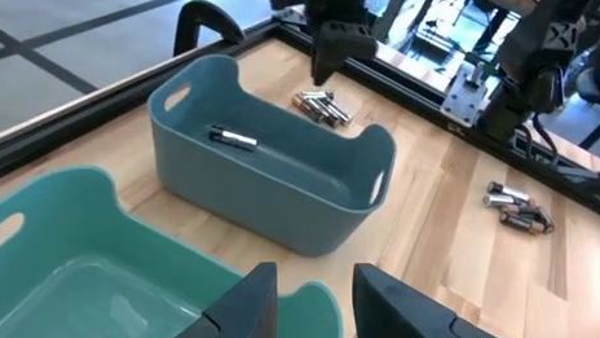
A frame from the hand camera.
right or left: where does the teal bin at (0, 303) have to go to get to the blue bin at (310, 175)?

Right

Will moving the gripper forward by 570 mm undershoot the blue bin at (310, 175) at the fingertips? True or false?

False

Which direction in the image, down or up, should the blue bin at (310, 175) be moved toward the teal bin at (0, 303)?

Down

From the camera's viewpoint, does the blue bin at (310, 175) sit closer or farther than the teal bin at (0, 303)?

Farther

